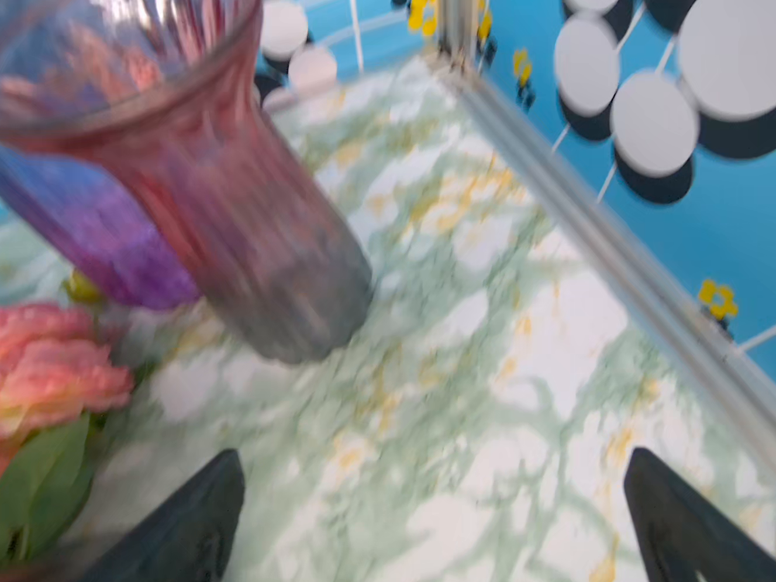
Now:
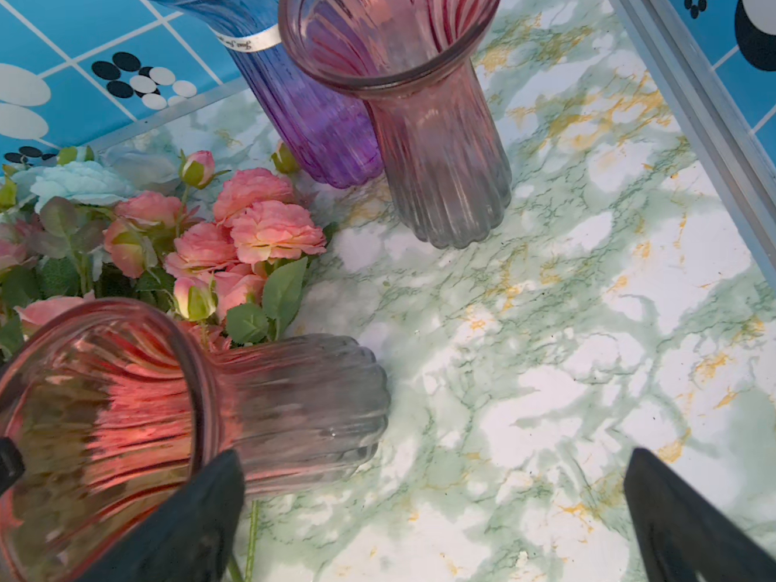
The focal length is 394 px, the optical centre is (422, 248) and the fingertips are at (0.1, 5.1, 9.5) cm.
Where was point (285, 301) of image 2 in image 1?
[47, 492]
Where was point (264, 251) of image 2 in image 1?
[12, 417]
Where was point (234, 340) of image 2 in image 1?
out of view
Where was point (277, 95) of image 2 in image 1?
[32, 199]
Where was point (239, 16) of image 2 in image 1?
out of view
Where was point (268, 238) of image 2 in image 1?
[19, 396]
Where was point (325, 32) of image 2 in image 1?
[23, 84]
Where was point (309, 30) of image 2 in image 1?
out of view
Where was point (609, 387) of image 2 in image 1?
[518, 503]
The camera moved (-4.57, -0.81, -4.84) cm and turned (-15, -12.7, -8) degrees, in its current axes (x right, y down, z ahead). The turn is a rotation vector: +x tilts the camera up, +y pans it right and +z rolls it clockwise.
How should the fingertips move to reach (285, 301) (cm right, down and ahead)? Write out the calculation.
Same point in image 1: (47, 492)
Lens distortion: small
Without the rotation = (47, 492) rotated by (15, 12.7, 8) degrees = (194, 307)
Disparity in x = 194 - 285 = -91 px
Pixels from centre = 194 - 422 = -228 px
Depth = (focal length * move right - pixels from centre * move ahead) / disparity = (394 * (-4.57) - (-228) * (-4.84)) / (-91) = (-1800.58 - 1103.52) / (-91) = -2904.1 / (-91) = 31.9 cm
Right of the camera: about -11.2 cm
Down from the camera: about 4.0 cm
From the fingertips = (right, down, depth) - fingertips = (-11.2, 4.0, 31.9) - (0.1, 5.1, 9.5) = (-11.3, -1.1, 22.4) cm
Between the fingers? no
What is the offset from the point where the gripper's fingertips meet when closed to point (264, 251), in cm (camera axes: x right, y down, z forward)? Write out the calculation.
Same point in image 1: (12, 417)
Lens distortion: small
Without the rotation = (12, 417) rotated by (15, 12.7, 8) degrees = (168, 247)
Disparity in x = 168 - 264 = -96 px
Pixels from centre = 168 - 422 = -254 px
Depth = (focal length * move right - pixels from centre * move ahead) / disparity = (394 * (-4.57) - (-254) * (-4.84)) / (-96) = (-1800.58 - 1229.36) / (-96) = -3029.94 / (-96) = 31.6 cm
Right of the camera = (x - centre x) * depth / focal length = (264 - 422) * 31.6 / 394 = -12.7 cm
Down from the camera = (y - centre y) * depth / focal length = (251 - 248) * 31.6 / 394 = 0.2 cm
From the fingertips = (right, down, depth) - fingertips = (-12.7, 0.2, 31.6) - (0.1, 5.1, 9.5) = (-12.8, -4.9, 22.1) cm
Between the fingers? no
